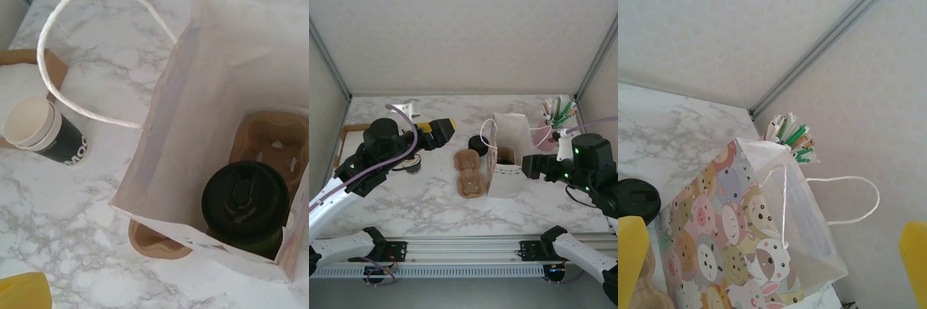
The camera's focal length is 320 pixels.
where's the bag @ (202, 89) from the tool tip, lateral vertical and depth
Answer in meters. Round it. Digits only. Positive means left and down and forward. -0.01, +0.00, +0.26
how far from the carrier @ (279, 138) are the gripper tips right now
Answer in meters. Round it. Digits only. 0.40
